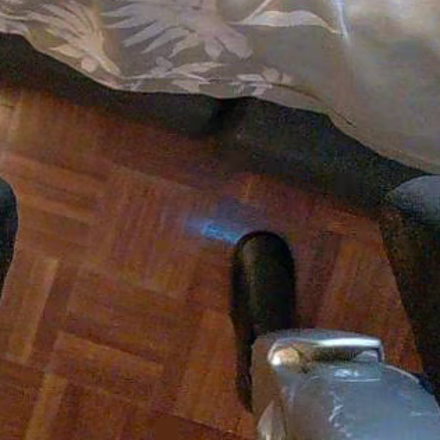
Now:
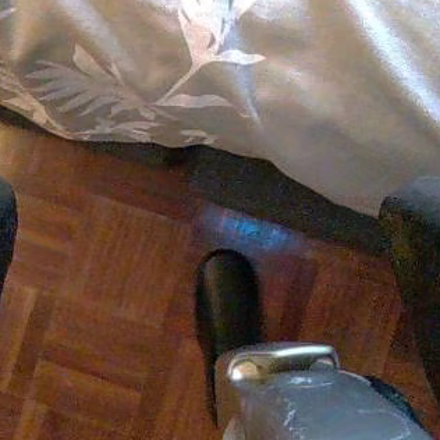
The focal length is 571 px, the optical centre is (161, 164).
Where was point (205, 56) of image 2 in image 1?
out of view
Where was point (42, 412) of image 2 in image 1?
[62, 385]
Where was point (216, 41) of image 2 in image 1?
out of view
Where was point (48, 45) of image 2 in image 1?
out of view
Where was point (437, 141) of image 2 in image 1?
out of view
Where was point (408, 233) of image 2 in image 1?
on the gripper
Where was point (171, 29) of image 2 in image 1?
out of view
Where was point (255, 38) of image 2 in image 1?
out of view
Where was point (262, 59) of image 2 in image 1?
out of view
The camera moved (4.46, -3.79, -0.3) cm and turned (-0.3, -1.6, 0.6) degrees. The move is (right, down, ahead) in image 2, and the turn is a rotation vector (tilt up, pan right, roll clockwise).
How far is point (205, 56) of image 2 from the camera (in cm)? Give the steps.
Match in image 1: out of view, so can't triangulate
Estimated depth ≈ 23.3 cm
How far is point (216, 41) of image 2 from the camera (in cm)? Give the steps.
Match in image 1: out of view, so can't triangulate
Estimated depth ≈ 23.0 cm
